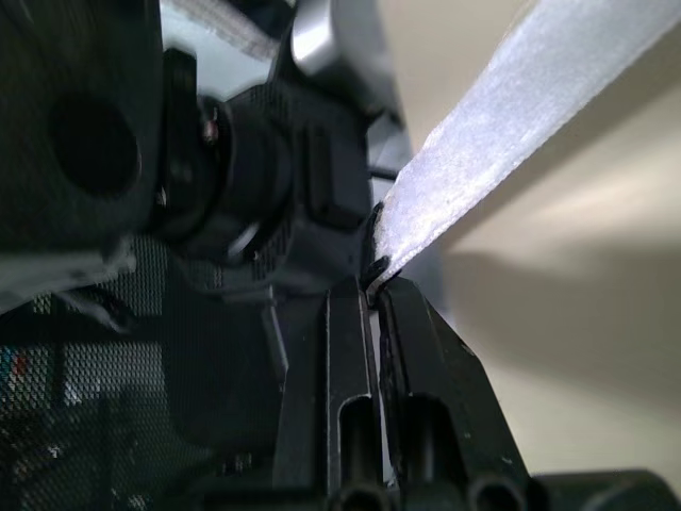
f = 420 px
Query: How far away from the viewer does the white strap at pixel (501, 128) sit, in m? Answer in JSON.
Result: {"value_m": 0.086}
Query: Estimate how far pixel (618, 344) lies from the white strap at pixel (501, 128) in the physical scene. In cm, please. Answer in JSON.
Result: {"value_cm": 5.0}
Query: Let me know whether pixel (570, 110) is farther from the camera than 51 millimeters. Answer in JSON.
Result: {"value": true}
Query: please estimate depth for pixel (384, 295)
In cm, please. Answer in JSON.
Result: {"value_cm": 8.7}
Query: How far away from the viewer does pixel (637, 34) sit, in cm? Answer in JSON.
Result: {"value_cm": 8.2}
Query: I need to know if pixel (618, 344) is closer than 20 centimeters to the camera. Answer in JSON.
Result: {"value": true}
